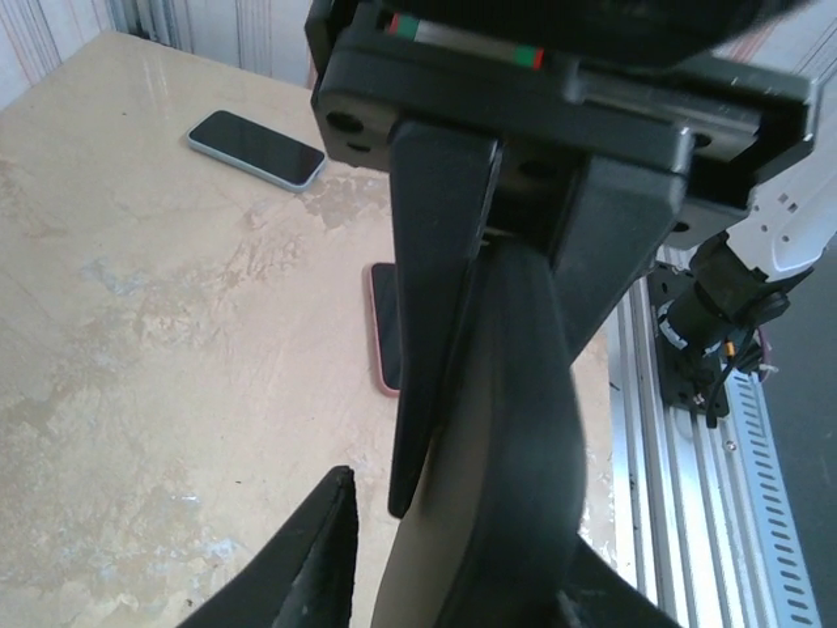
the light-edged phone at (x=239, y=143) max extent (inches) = 6.1
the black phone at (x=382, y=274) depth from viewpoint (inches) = 20.5
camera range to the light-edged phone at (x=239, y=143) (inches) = 23.1
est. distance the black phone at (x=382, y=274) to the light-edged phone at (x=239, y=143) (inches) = 9.5
